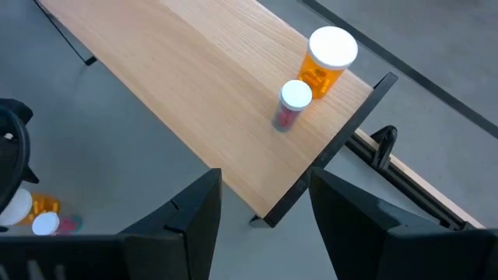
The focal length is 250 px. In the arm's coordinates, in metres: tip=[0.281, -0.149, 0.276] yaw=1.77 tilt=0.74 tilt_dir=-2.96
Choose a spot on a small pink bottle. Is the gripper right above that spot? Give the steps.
Small pink bottle: pixel (295, 102)
Going straight down, the gripper lands at: (255, 213)
Offset right in the image ≈ 0.031 m
Offset up in the image ≈ 0.083 m
Image right, in the arm's axes = (cos(yaw), sin(yaw)) = (cos(1.77), sin(1.77)) = (-0.198, 0.980)
Image up, in the arm's axes = (-sin(yaw), cos(yaw)) = (-0.980, -0.198)
Move = offset right × image right + offset up × image up = 0.031 × (-0.198, 0.980) + 0.083 × (-0.980, -0.198) = (-0.087, 0.014) m
New position = tip + move = (0.281, -0.149) + (-0.087, 0.014) = (0.194, -0.135) m
Length of the move = √((-0.087)² + 0.014²) = 0.088 m
Lined up (within 0.02 m)? 0.088 ≥ 0.02, so no
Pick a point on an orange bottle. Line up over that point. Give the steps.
Orange bottle: pixel (331, 54)
Going straight down, the gripper lands at: (255, 213)
Offset right in the image ≈ 0.065 m
Offset up in the image ≈ 0.129 m
Image right, in the arm's axes = (cos(yaw), sin(yaw)) = (cos(1.77), sin(1.77)) = (-0.198, 0.980)
Image up, in the arm's axes = (-sin(yaw), cos(yaw)) = (-0.980, -0.198)
Move = offset right × image right + offset up × image up = 0.065 × (-0.198, 0.980) + 0.129 × (-0.980, -0.198) = (-0.139, 0.038) m
New position = tip + move = (0.281, -0.149) + (-0.139, 0.038) = (0.142, -0.111) m
Length of the move = √((-0.139)² + 0.038²) = 0.144 m
Already lined up (within 0.02 m)? 0.144 ≥ 0.02, so no
